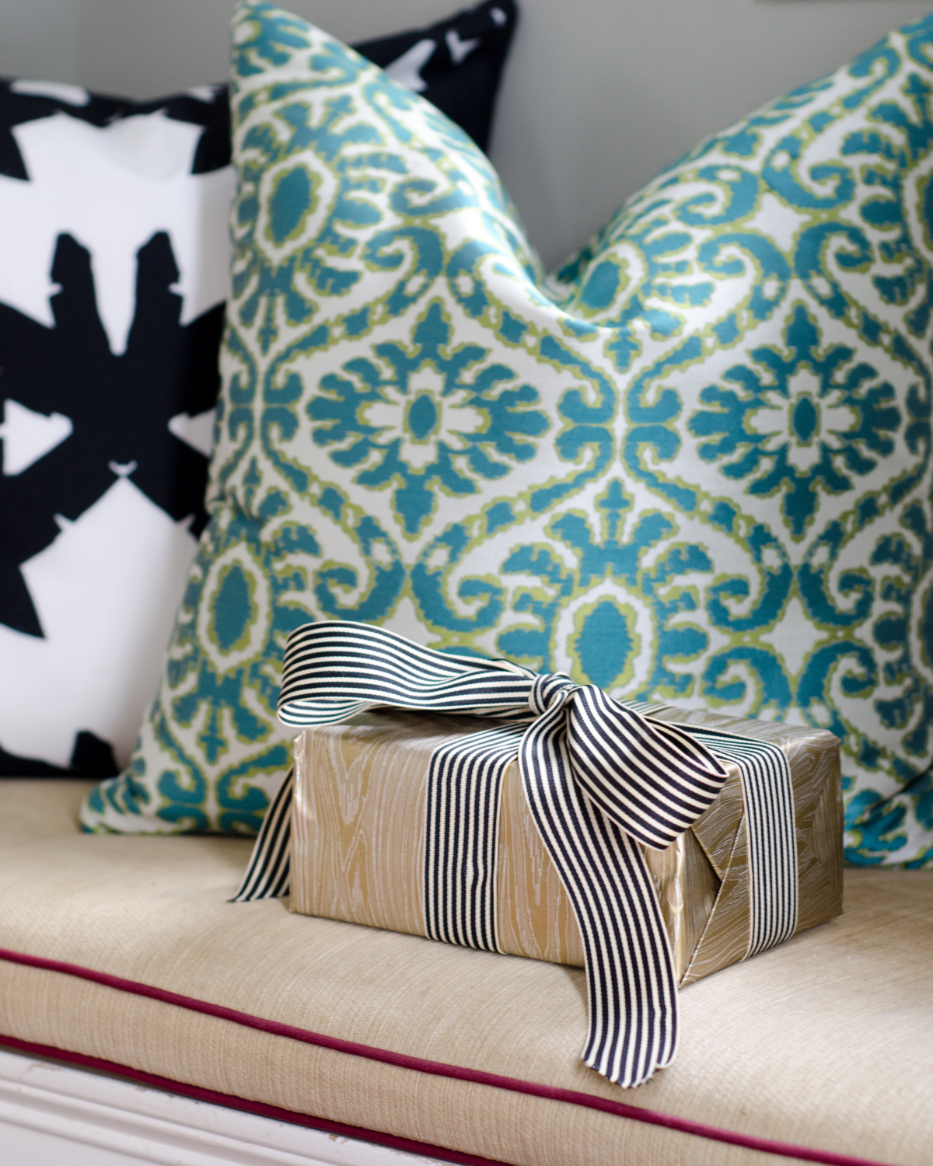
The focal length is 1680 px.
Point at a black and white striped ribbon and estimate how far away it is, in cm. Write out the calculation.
Position in the image: (567, 804)
Endpoints: (296, 631), (758, 948)
Apparent size = sqrt((758 - 296)**2 + (948 - 631)**2) = 560 px
True size ~ 27.4 cm
Depth = focal length * true size / apparent size = 1680 * 27.4 / 560 = 82.2 cm
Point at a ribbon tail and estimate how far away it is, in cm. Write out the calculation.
Position in the image: (606, 914)
Endpoints: (543, 715), (652, 1072)
Apparent size = sqrt((652 - 543)**2 + (1072 - 715)**2) = 373 px
True size ~ 17.7 cm
Depth = focal length * true size / apparent size = 1680 * 17.7 / 373 = 79.7 cm
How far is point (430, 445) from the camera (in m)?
1.028
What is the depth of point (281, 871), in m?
0.951
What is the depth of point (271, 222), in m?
1.104
